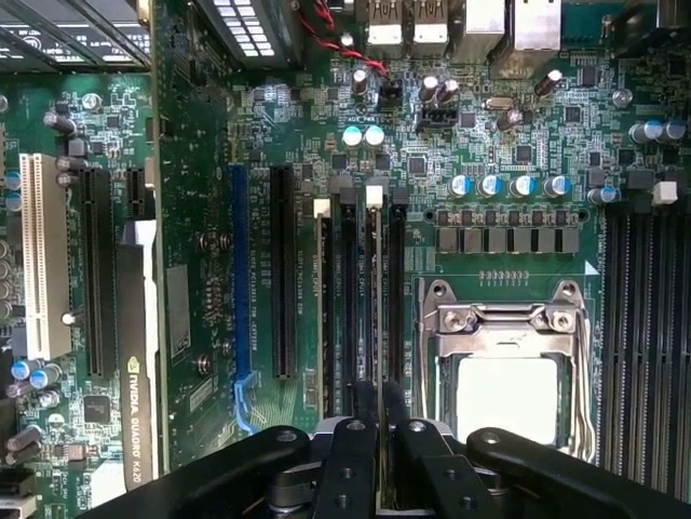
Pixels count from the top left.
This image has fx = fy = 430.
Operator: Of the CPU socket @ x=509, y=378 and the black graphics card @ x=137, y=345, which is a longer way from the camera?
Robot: The CPU socket.
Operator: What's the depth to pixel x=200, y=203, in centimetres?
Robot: Roughly 14.1 centimetres.
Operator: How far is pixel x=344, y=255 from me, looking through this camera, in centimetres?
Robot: Roughly 17.8 centimetres.
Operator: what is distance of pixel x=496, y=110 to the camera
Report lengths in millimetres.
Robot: Roughly 181 millimetres.
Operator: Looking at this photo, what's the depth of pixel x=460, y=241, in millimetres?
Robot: Roughly 181 millimetres.
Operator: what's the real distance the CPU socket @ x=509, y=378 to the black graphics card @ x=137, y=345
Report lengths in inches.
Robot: Roughly 5.7 inches.
